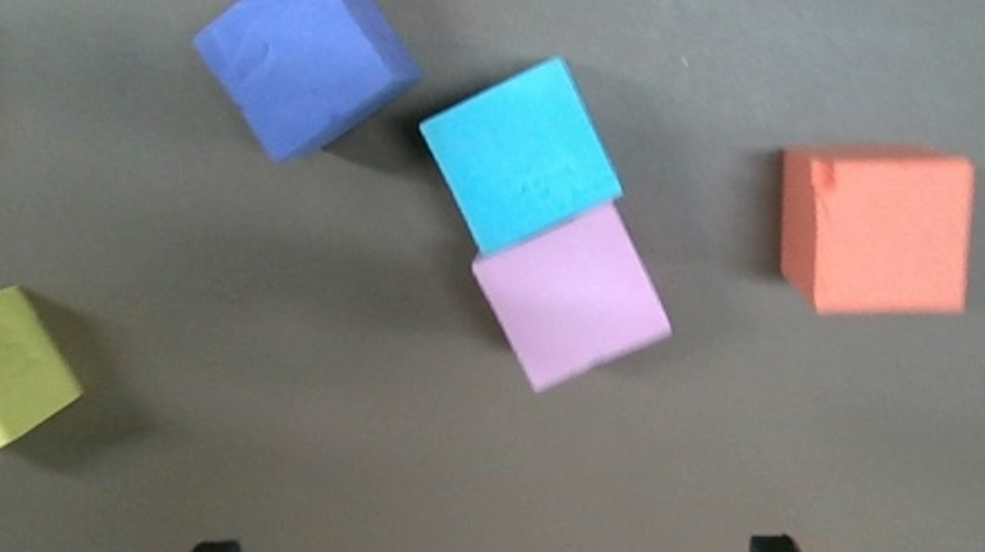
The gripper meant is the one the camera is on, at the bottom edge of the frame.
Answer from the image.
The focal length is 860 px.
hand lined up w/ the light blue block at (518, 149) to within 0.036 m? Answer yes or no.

no

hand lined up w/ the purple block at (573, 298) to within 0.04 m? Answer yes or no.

yes

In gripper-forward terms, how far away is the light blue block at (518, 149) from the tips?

18.4 cm more.

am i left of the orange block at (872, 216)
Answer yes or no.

yes

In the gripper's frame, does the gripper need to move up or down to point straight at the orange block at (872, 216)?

Move up.

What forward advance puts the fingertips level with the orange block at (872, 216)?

Roughly 17.2 cm.

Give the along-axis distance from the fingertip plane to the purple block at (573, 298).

It's 18.4 cm.

